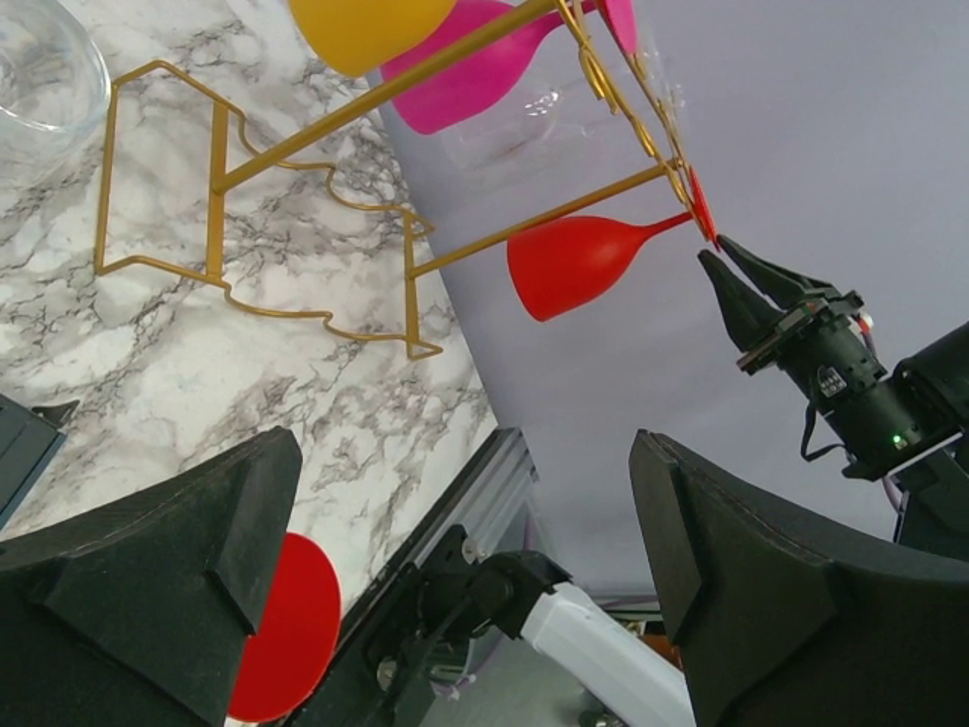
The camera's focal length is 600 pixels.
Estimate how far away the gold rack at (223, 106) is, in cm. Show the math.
Actual span ≈ 46.0 cm
Opposite edges: (96, 241), (682, 145)
Apparent span = √((682 − 96)² + (241 − 145)²) = 594 px
Depth = focal length × actual span ÷ apparent span = 600 × 46.0 ÷ 594 = 46.5 cm
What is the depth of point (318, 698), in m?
0.490
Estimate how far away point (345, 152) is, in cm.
64.9
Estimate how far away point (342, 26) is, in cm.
35.3
